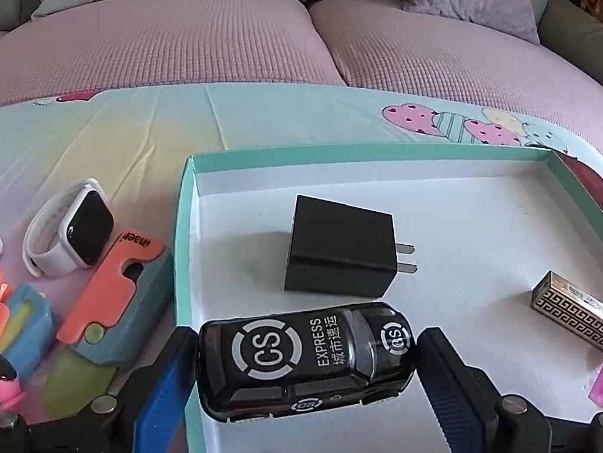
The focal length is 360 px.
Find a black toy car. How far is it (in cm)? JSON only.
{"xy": [301, 363], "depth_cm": 9.4}
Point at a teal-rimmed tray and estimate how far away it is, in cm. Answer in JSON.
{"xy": [183, 245], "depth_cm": 16.4}
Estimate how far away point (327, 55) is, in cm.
47.4
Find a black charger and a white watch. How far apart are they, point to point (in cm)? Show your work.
Black charger: pixel (339, 249), depth ~ 16.5 cm
White watch: pixel (71, 229), depth ~ 16.1 cm
Difference in the image plane ~ 13.9 cm
Depth difference = 16.5 - 16.1 = 0.4 cm
Total distance = sqrt(difference in the image plane**2 + depth difference**2) = sqrt(13.9**2 + 0.4**2) = 13.9 cm
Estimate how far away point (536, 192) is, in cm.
26.0
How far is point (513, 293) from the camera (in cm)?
19.2
